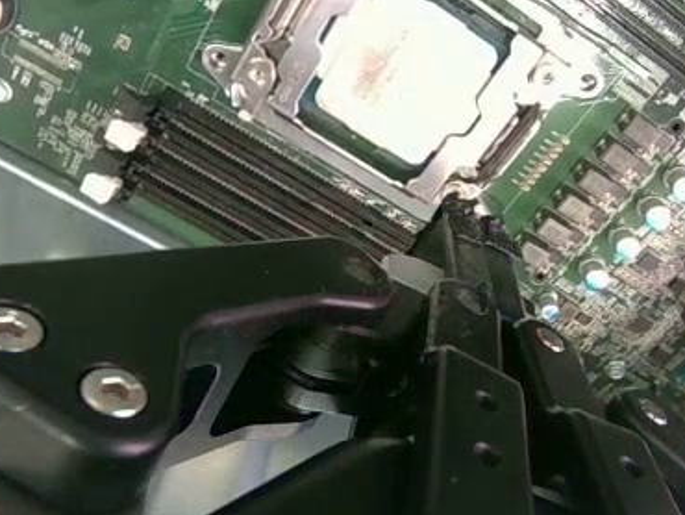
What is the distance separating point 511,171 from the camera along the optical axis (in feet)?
0.758

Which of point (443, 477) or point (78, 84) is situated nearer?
point (443, 477)

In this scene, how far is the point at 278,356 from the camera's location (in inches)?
4.27

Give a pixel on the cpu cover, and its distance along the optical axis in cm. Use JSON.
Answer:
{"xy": [302, 0], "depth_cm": 20.6}

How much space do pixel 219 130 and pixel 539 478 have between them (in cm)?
16.6

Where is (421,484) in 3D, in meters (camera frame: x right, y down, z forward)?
(0.008, 0.024, 0.075)

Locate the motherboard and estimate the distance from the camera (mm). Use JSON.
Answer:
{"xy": [37, 43], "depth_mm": 227}

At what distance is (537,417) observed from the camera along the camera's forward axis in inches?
4.10

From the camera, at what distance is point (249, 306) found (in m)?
0.093

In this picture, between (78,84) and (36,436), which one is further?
(78,84)

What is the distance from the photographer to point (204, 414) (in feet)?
0.310

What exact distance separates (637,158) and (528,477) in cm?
16.4

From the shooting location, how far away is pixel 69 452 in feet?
0.218

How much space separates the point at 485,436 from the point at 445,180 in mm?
152

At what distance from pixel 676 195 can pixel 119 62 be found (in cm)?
17.4

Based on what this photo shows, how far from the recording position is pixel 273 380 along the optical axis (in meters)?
0.109

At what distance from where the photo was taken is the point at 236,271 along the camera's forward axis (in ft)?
0.320

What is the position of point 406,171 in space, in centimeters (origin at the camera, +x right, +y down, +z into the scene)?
(2.0, -2.7, 22.9)

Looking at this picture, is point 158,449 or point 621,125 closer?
point 158,449
